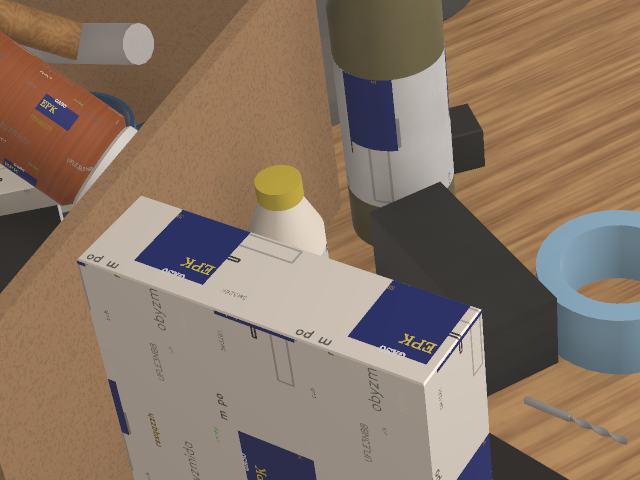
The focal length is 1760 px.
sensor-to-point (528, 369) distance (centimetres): 113.9
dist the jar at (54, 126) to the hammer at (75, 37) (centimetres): 11.8
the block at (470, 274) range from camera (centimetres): 113.7
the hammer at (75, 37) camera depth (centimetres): 114.7
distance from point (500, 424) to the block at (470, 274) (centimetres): 9.9
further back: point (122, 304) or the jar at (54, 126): jar at (54, 126)
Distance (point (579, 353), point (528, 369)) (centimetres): 3.4
